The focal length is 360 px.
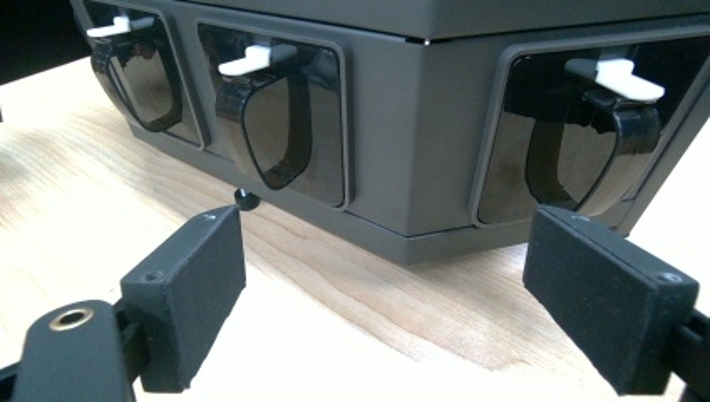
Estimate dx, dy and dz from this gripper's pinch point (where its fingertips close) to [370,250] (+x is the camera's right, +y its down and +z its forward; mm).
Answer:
(0, 18, 82)

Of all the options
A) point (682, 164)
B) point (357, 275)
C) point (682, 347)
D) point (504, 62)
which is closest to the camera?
point (682, 347)

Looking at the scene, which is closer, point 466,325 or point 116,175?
point 466,325

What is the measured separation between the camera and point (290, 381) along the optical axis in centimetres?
16.2

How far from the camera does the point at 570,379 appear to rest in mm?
158

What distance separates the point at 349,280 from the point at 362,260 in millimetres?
16

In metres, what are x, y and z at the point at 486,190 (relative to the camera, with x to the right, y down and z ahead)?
(0.057, -0.005, 0.156)

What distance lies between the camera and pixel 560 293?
85 mm

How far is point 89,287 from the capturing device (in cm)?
20.5

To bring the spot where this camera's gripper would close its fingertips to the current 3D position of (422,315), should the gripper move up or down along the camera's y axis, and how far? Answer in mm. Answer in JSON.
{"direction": "down", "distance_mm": 50}

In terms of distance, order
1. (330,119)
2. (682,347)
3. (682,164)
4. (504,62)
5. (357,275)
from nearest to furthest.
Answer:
(682,347)
(504,62)
(330,119)
(357,275)
(682,164)

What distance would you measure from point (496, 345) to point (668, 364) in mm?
114

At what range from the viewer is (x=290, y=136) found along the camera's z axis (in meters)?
0.174

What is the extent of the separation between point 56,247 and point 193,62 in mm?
151

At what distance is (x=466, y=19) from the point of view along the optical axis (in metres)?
0.113

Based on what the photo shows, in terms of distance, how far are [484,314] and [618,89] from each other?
0.116m

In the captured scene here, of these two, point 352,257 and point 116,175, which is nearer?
point 352,257

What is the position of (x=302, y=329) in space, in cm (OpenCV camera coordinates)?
(-2.6, 6.3, 18.1)

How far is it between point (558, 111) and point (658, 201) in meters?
0.161

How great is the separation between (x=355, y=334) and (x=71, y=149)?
0.308 meters

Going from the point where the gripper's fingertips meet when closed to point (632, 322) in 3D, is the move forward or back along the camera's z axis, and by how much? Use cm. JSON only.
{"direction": "back", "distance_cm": 4.6}

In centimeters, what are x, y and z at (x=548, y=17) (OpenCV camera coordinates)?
(6.4, -6.0, 11.8)

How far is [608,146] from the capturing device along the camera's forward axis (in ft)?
0.422

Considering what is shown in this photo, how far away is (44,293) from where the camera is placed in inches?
7.97

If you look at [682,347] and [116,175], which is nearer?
[682,347]

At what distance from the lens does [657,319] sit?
0.063m

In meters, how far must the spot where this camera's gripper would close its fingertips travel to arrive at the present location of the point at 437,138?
0.049
